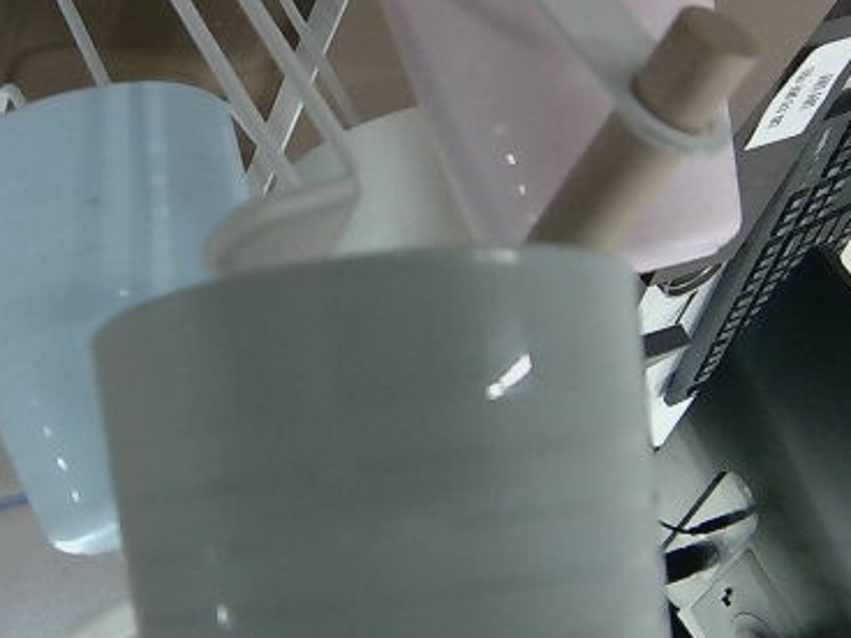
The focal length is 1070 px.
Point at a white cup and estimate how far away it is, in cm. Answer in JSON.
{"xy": [382, 458], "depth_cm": 9.8}
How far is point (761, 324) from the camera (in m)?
0.686
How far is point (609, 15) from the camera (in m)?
0.176
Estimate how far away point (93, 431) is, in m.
0.202
